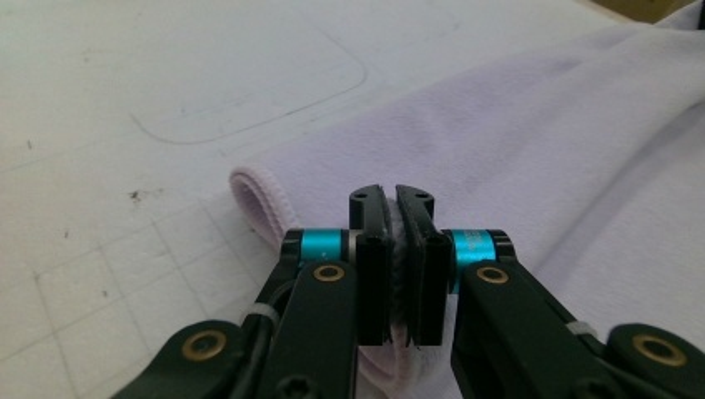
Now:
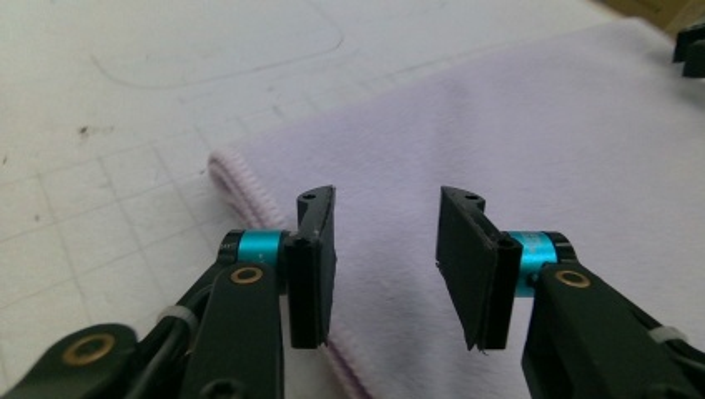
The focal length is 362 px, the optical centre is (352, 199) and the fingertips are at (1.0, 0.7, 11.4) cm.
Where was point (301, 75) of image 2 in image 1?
[332, 115]
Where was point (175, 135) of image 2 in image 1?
[221, 192]
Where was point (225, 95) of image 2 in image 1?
[262, 144]
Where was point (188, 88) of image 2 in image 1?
[227, 140]
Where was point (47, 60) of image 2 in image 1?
[91, 124]
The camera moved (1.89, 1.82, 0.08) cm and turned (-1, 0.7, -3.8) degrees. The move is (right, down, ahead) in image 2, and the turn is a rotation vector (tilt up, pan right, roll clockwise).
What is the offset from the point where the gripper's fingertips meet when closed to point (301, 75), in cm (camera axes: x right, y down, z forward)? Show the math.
Same point in image 1: (332, 115)
Lens distortion: small
Corrected for the turn = (332, 115) rotated by (1, -0.7, 3.8) degrees = (333, 107)
Parallax in x = 333 − 301 = 32 px
Pixels from centre = 333 − 352 = -19 px
Depth = (focal length × move right − pixels from centre × move ahead) ÷ parallax = (362 × 1.89 − (-19) × 0.08) ÷ 32 = (684.18 − (-1.52)) ÷ 32 = 685.7 ÷ 32 = 21.4 cm
Right of the camera = (x − centre x) × depth ÷ focal length = (301 − 352) × 21.4 ÷ 362 = -3.0 cm
Down from the camera = (y − centre y) × depth ÷ focal length = (75 − 199) × 21.4 ÷ 362 = -7.3 cm
Offset = (right, down, depth) − fingertips = (-3.0, -7.3, 21.4) − (1.0, 0.7, 11.4) = (-4.0, -8.0, 10.0) cm
Between the fingers? no
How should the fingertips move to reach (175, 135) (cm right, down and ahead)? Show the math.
Same point in image 1: (221, 192)
Lens distortion: small
Corrected for the turn = (221, 192) rotated by (1, -0.7, 3.8) degrees = (217, 177)
Parallax in x = 217 − 175 = 42 px
Pixels from centre = 217 − 352 = -135 px
Depth = (focal length × move right − pixels from centre × move ahead) ÷ parallax = (362 × 1.89 − (-135) × 0.08) ÷ 42 = (684.18 − (-10.8)) ÷ 42 = 694.98 ÷ 42 = 16.5 cm
Right of the camera = (x − centre x) × depth ÷ focal length = (175 − 352) × 16.5 ÷ 362 = -8.1 cm
Down from the camera = (y − centre y) × depth ÷ focal length = (135 − 199) × 16.5 ÷ 362 = -2.9 cm
Offset = (right, down, depth) − fingertips = (-8.1, -2.9, 16.5) − (1.0, 0.7, 11.4) = (-9.1, -3.6, 5.1) cm
Between the fingers? no
